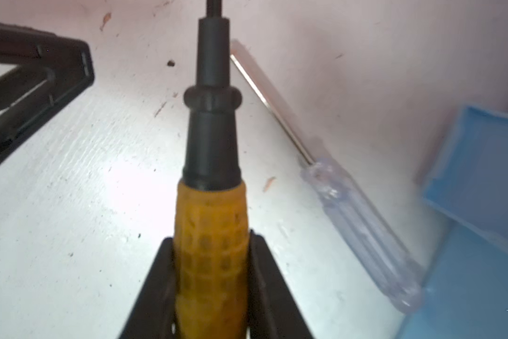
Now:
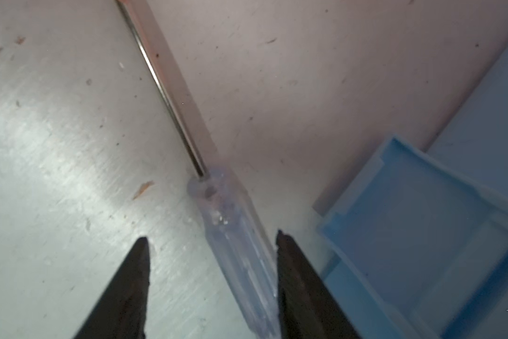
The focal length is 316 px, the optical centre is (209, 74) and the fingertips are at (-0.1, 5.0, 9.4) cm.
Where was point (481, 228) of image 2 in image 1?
out of view
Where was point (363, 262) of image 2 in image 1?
[466, 212]
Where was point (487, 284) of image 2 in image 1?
out of view
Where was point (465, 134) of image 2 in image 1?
out of view
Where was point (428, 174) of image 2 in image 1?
[504, 126]
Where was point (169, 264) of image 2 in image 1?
[301, 243]
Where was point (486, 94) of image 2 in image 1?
out of view
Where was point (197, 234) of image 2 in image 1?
[318, 214]
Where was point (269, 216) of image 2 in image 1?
[376, 194]
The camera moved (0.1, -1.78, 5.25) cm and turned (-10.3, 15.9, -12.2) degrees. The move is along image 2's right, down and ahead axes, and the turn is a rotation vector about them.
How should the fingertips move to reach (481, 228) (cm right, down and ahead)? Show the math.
Match in image 1: out of view, so can't triangulate
Depth ≈ 9.1 cm
Right of the camera ≈ 7.9 cm
Down from the camera ≈ 4.1 cm
From the fingertips = (right, down, depth) - fingertips = (7.9, 4.1, 9.1) - (-0.1, 5.0, 9.4) = (8.0, -0.9, -0.3) cm
Between the fingers? no
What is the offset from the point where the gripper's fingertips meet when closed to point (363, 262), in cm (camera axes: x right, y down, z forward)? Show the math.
Match in image 1: (466, 212)
Lens distortion: small
With the camera's turn undone = (466, 212) rotated by (10.3, -15.9, 12.2) degrees = (313, 166)
Disparity in y = 166 - 262 = -96 px
Pixels from centre = 166 - 74 = 92 px
Depth = (focal length × move down - pixels from centre × move ahead) / disparity = (316 × (-1.78) - 92 × 5.25) / (-96) = (-562.48 - 483) / (-96) = -1045.48 / (-96) = 10.9 cm
Right of the camera ≈ 5.3 cm
Down from the camera ≈ 6.1 cm
From the fingertips = (right, down, depth) - fingertips = (5.3, 6.1, 10.9) - (-0.1, 5.0, 9.4) = (5.4, 1.1, 1.5) cm
Between the fingers? no
